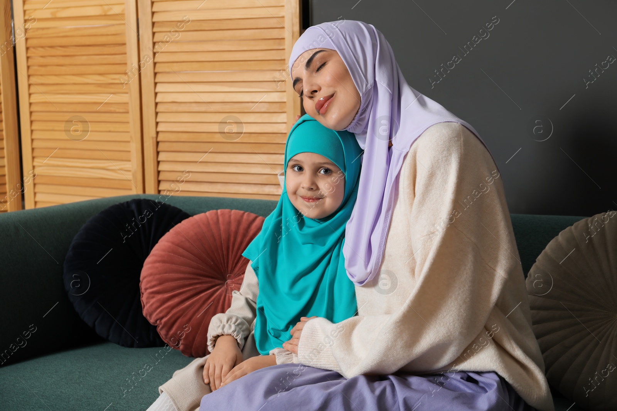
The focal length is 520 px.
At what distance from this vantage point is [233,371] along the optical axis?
1.24 metres

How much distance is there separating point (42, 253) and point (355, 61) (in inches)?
52.4

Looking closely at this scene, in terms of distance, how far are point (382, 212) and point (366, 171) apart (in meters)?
0.12

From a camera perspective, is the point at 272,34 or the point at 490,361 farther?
the point at 272,34

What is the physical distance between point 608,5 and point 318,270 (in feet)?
4.46

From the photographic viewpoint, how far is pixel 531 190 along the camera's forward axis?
6.23ft

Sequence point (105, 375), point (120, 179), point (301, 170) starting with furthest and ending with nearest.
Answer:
point (120, 179) > point (105, 375) > point (301, 170)

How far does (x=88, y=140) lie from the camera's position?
9.08 ft

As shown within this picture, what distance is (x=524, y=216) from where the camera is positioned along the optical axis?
173cm

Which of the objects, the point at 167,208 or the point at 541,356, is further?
the point at 167,208

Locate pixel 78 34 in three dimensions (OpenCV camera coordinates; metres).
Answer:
(-1.19, -0.89, 2.69)

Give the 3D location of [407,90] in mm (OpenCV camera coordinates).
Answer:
(237, -278, 1248)

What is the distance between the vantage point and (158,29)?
2.49m

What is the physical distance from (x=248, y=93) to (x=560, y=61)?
4.21 ft

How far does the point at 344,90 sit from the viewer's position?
1.22m

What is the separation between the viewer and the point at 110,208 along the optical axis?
199 cm

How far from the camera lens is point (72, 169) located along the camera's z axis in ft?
9.30

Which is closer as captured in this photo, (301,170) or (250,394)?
(250,394)

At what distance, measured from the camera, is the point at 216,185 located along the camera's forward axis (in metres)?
2.52

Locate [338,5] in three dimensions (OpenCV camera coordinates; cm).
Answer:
(13, -85, 221)

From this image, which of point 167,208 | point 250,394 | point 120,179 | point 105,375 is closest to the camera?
point 250,394

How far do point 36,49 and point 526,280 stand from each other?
8.84ft

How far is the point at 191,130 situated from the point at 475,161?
67.4 inches
